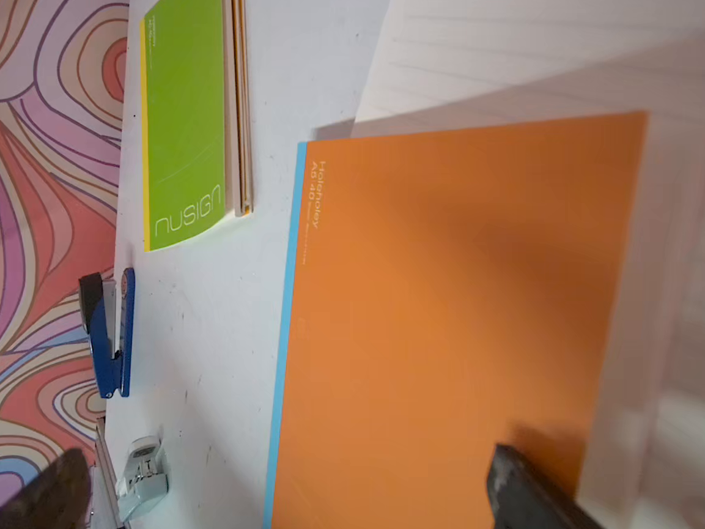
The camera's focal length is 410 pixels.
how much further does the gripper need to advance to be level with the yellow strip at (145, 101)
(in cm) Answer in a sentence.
Ignoring sideways offset, the yellow strip at (145, 101) is ahead of the fingertips along the tool axis by 34 cm.
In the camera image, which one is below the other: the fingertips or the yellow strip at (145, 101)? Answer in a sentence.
In the camera image, the fingertips are below the yellow strip at (145, 101).
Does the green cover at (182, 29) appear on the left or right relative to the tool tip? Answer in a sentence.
In this image, the green cover at (182, 29) sits on the gripper's left.
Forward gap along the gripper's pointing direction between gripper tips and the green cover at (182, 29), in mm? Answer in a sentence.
Ignoring sideways offset, the green cover at (182, 29) is ahead of the fingertips along the tool axis by 307 mm.
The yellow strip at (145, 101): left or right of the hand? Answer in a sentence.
The lateral correction needed for the yellow strip at (145, 101) is to the left.
